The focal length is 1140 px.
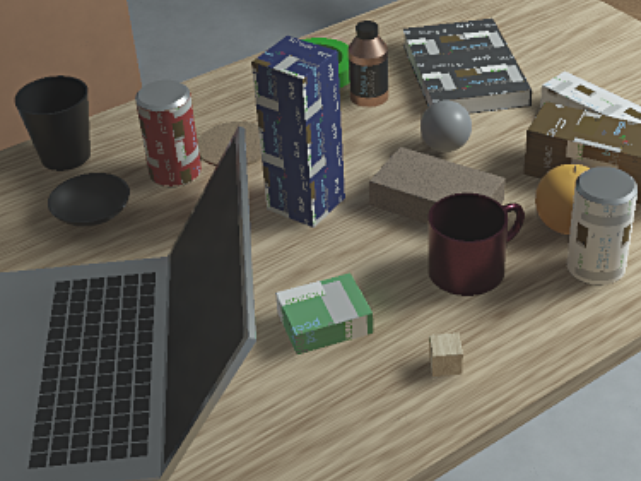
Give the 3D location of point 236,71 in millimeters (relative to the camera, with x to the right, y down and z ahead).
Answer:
(-121, -245, 1643)

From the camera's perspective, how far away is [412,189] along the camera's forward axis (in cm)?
134.6

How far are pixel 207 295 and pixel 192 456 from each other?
15.5cm

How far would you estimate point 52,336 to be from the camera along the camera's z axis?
4.019 feet

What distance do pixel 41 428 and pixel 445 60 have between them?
77.4 centimetres

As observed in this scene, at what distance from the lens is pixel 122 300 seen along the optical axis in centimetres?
126.3

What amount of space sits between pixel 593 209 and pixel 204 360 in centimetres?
44.0

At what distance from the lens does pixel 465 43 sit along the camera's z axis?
1618mm

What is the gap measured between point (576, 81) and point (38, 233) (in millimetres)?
725

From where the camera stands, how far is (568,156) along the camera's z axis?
1368mm

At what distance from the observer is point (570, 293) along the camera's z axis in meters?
1.248

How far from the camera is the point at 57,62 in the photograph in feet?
9.410

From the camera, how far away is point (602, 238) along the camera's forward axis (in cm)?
120.6

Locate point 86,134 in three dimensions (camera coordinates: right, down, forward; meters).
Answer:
(-0.299, -0.136, 1.464)

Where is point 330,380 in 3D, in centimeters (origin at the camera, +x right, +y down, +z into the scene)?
(1.1, 14.4, 117.0)

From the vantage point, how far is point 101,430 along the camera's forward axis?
1122 mm
